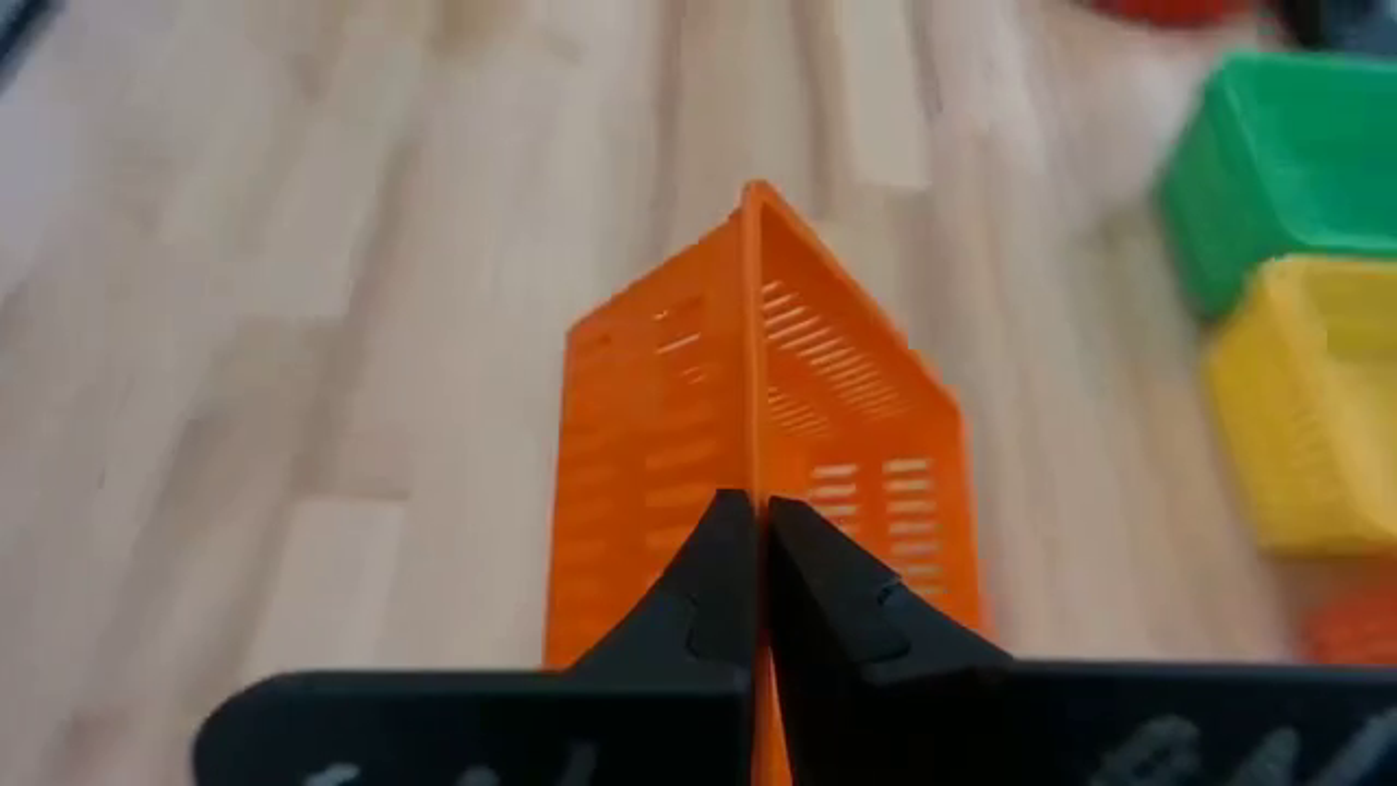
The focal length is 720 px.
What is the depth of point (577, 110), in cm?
36.9
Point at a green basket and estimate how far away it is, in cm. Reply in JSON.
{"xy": [1278, 186], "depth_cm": 29.6}
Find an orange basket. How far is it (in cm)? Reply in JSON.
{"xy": [749, 383], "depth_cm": 11.5}
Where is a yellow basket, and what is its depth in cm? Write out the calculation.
Pixel: (1302, 352)
Edges: (1300, 258), (1300, 551)
Apparent size = 551 − 258 = 293 px
Actual size ≈ 11.5 cm
Depth = focal length × actual size / apparent size = 720 × 11.5 / 293 = 28.3 cm
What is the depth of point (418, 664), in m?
0.244
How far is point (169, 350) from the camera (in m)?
0.287
